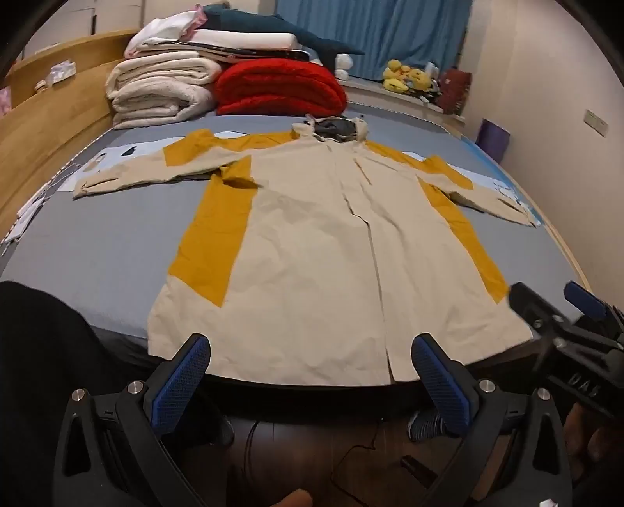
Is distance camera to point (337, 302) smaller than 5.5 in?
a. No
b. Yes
a.
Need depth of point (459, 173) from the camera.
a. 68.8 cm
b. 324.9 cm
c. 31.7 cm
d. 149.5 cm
a.
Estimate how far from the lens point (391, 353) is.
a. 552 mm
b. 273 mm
b.
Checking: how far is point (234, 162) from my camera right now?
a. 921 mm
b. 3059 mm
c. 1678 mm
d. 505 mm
d.
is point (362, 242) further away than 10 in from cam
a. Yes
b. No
a.
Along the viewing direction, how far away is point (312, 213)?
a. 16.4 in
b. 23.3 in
a.
